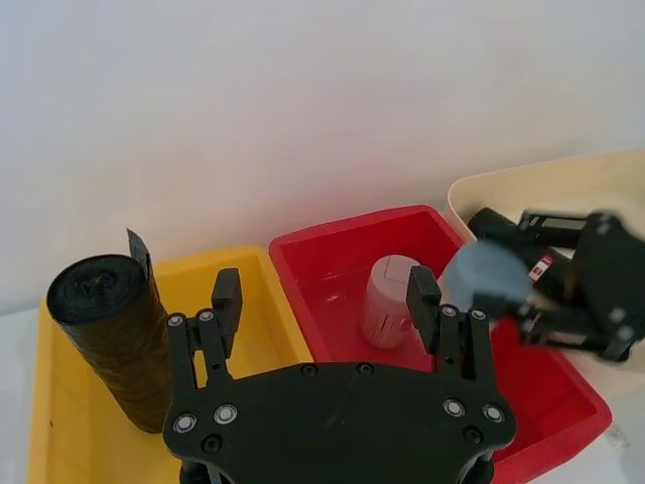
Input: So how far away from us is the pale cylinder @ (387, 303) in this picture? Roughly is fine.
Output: Close to 33 cm.
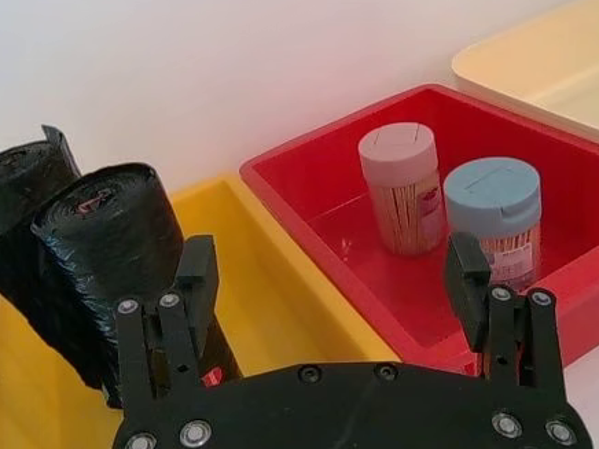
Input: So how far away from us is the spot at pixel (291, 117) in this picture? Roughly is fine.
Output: Close to 49 cm.
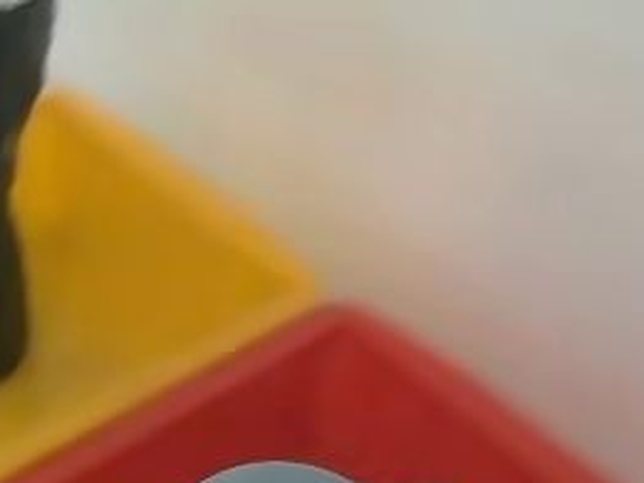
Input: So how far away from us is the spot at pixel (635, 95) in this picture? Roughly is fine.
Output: Close to 34 cm.
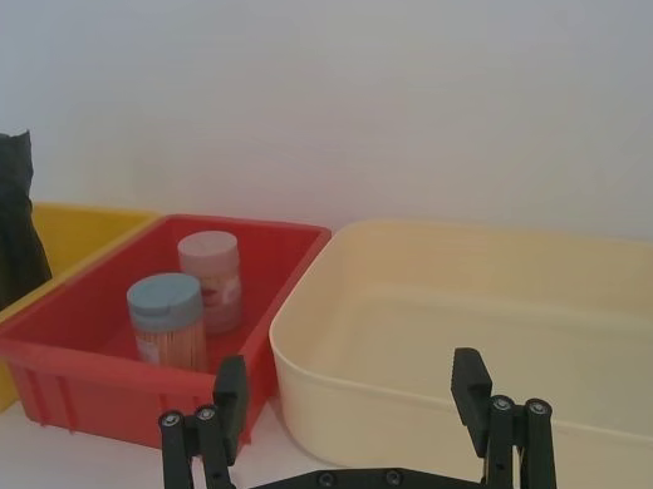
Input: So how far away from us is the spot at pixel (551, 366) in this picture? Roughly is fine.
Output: Close to 40 cm.
